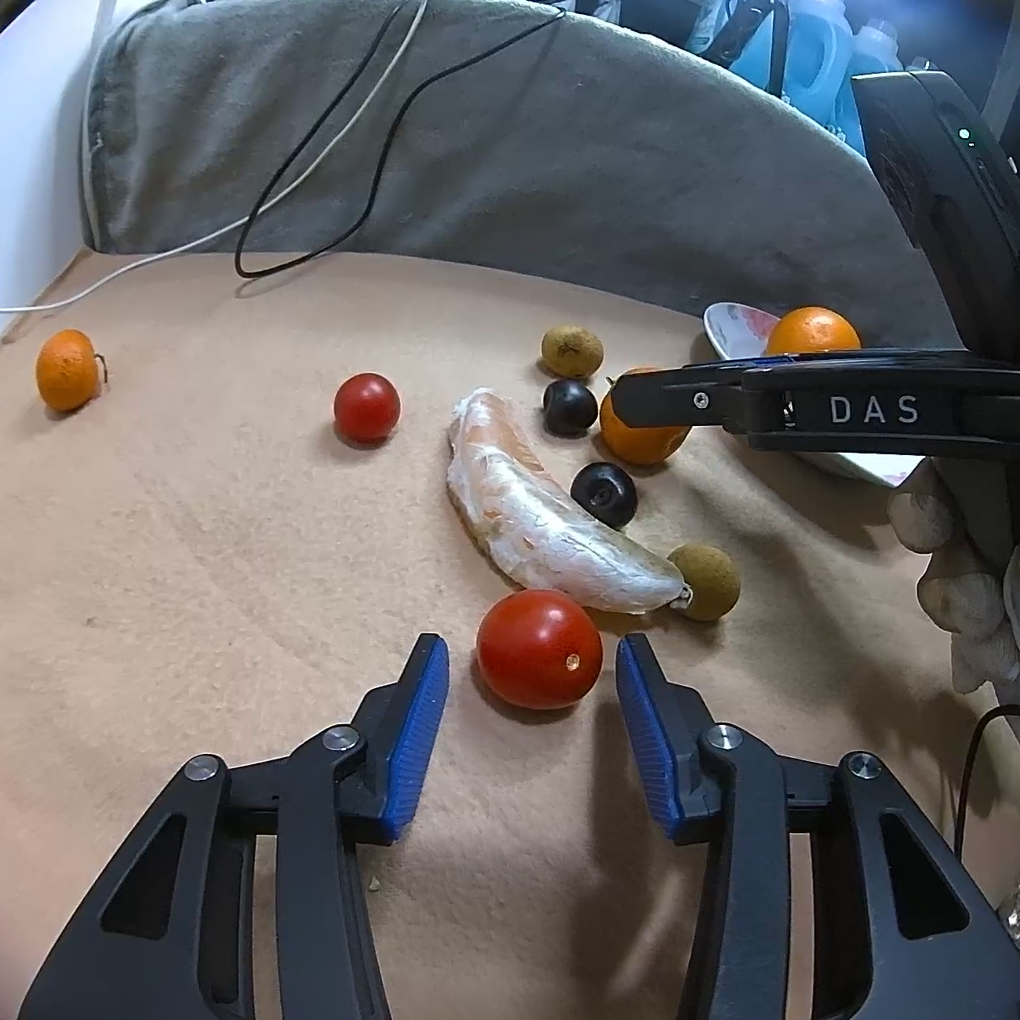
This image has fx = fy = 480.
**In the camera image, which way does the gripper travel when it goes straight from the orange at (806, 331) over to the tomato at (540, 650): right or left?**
left

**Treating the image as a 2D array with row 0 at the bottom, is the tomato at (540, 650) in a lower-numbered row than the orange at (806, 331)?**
yes

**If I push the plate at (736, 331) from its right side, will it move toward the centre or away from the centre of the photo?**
toward the centre

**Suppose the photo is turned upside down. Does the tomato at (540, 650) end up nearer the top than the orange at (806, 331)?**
yes

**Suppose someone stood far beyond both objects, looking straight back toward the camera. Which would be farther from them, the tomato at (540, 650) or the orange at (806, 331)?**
the tomato

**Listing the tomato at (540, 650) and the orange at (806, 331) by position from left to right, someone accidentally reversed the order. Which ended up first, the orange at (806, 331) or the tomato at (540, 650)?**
the orange

